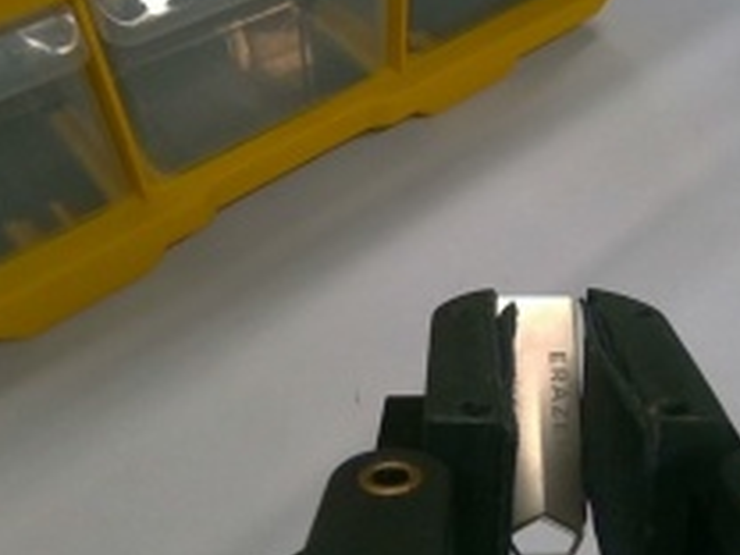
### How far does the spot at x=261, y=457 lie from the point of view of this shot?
25.6 cm

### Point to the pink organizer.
I can't find the pink organizer in this picture.

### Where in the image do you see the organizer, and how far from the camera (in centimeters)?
x=65, y=154, 26.4 cm

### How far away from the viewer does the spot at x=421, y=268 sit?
30.4 cm

